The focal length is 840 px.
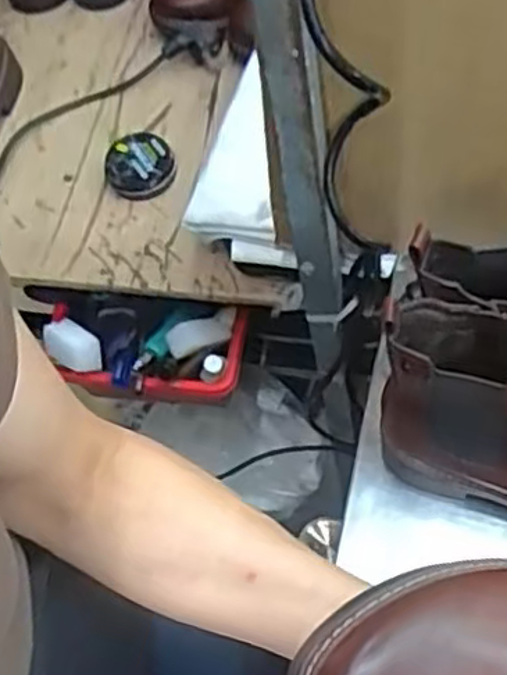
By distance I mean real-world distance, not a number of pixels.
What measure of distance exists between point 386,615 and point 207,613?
112mm

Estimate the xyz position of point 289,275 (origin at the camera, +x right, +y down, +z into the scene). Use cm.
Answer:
(3.7, -5.6, 84.5)

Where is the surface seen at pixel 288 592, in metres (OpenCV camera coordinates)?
(0.018, 0.132, 0.420)

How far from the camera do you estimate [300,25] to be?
52.7cm

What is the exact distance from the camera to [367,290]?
2.582ft

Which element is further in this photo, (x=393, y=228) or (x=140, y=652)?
(x=393, y=228)

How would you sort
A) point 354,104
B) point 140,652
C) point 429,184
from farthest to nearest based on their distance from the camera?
point 429,184, point 354,104, point 140,652

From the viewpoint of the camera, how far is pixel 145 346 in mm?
898

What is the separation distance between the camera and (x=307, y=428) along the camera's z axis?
41.05 inches

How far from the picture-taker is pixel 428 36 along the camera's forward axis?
55.3 centimetres

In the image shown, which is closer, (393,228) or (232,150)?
(393,228)

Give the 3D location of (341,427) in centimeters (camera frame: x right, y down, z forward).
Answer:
(10.5, 10.8, 99.6)

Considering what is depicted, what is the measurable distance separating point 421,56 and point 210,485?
0.312m

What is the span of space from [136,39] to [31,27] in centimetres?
15.3

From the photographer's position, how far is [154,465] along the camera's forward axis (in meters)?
0.427

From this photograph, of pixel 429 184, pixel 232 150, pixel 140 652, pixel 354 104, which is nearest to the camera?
pixel 140 652

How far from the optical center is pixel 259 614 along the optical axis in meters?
0.418

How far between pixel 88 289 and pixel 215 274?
0.138 metres

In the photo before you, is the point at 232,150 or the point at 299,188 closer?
the point at 299,188

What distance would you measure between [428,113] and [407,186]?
7.7 centimetres

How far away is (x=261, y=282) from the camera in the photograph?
85.4 centimetres

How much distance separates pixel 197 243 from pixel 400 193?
27.0cm

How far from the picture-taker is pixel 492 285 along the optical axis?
57.5cm
